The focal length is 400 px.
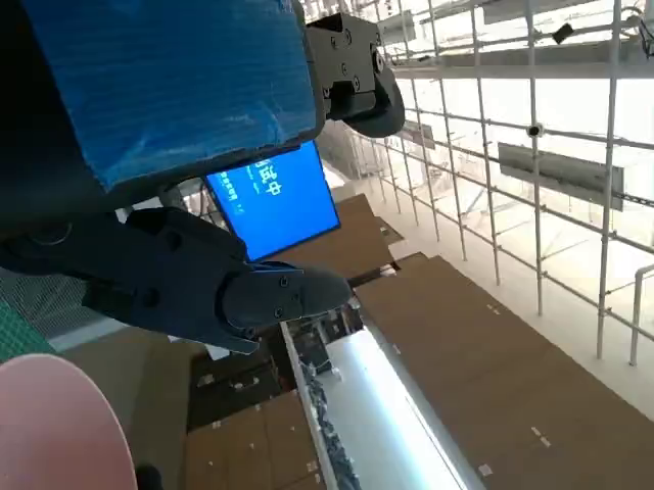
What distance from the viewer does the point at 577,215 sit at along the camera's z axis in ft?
9.525

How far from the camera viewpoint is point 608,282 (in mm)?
2740

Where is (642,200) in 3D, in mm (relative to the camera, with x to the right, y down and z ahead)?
(1924, -286, 2411)

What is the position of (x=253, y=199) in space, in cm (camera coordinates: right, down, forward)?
(-19.6, -13.1, 109.6)

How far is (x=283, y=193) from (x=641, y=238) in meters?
2.509

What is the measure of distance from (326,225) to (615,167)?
7.593ft

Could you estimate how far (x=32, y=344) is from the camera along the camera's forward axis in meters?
0.426

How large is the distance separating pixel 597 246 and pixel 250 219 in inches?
106.96

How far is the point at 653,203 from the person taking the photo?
7.757ft

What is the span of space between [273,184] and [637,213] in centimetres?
249.6

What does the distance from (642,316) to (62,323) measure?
3.107 meters

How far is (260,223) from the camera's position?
1121 mm

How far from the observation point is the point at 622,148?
2442 millimetres

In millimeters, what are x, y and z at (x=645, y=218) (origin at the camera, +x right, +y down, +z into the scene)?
(1965, -176, 2439)

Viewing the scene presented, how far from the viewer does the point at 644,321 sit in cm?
249.6

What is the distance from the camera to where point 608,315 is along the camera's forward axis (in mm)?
2773

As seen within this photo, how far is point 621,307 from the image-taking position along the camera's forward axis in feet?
8.791
